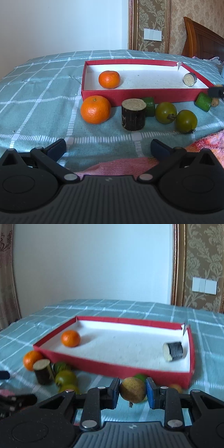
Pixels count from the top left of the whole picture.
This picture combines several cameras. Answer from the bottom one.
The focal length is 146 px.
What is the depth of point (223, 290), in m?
0.775
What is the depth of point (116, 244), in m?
0.755
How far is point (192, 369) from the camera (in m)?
0.208
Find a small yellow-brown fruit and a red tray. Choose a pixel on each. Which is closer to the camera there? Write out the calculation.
Small yellow-brown fruit: pixel (133, 389), depth ≈ 12.5 cm
Red tray: pixel (114, 369), depth ≈ 22.1 cm
Comparison: 12.5 < 22.1
Closer: small yellow-brown fruit
